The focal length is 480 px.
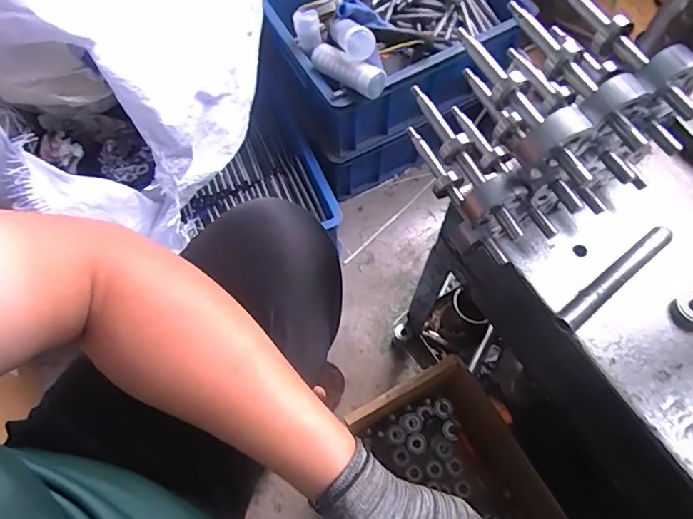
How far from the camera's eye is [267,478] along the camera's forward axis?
79.3 centimetres

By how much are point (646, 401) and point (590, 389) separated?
36.4cm

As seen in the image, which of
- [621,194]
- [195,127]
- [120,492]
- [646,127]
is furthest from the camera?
[195,127]

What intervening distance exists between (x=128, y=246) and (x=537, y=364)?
665mm

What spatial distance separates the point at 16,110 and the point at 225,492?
542 mm

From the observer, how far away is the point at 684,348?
42.1 cm

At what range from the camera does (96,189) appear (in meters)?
0.631

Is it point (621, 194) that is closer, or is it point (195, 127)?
point (621, 194)

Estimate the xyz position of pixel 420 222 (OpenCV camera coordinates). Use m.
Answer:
(0.152, -0.076, 0.989)

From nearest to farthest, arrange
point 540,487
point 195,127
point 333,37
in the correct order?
point 195,127 < point 540,487 < point 333,37

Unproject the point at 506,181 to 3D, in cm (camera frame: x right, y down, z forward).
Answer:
(12.3, -6.0, 37.4)

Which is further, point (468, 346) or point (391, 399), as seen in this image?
point (468, 346)

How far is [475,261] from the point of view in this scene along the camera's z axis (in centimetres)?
53.3

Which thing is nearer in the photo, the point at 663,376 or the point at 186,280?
the point at 186,280

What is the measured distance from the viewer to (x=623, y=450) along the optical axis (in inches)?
27.32

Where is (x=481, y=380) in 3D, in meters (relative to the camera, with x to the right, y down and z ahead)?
(0.226, 0.204, 0.806)

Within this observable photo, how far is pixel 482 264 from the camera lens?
52.9 cm

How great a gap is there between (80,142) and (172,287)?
443 millimetres

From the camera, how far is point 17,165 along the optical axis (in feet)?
1.830

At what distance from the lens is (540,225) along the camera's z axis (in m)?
0.440

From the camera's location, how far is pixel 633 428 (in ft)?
2.274

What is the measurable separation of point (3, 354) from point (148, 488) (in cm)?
14.8

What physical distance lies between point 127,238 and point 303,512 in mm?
603
